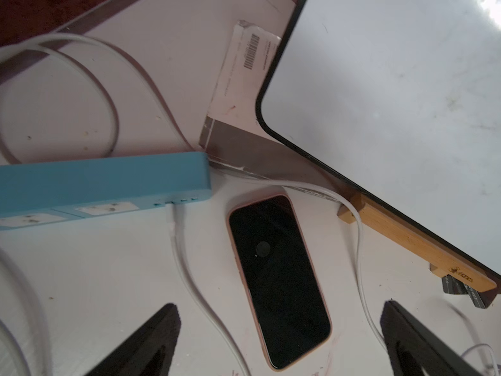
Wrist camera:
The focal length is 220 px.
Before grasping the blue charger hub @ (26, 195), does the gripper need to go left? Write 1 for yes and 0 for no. 1
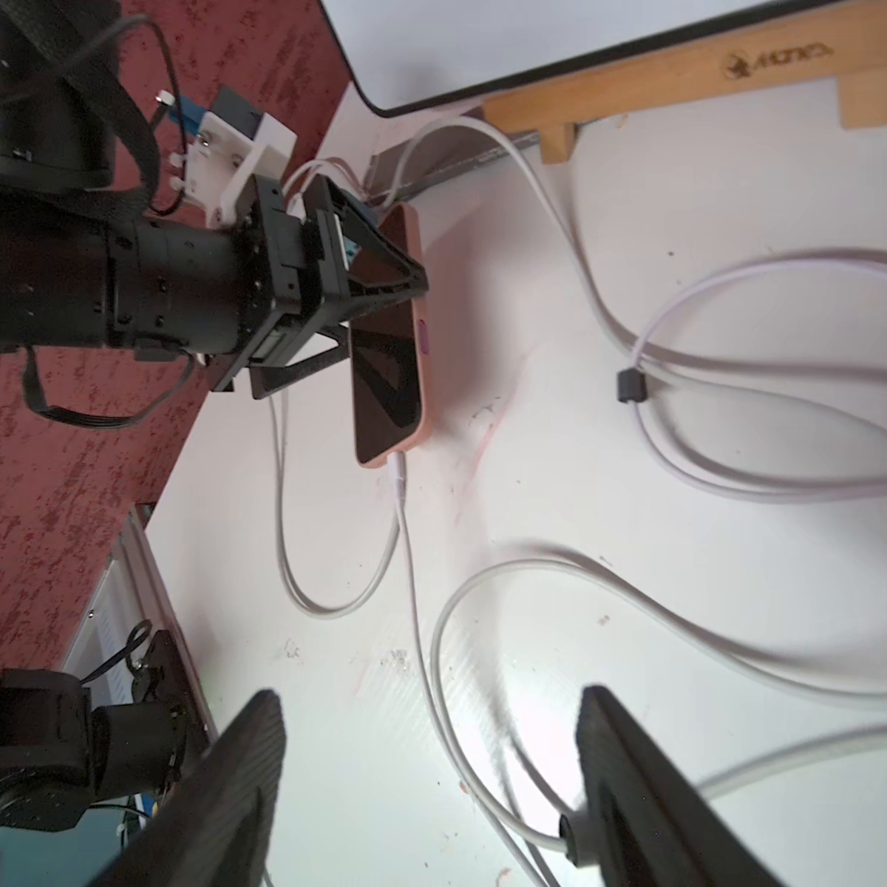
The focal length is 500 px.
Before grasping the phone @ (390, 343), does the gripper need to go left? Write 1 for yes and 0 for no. 1
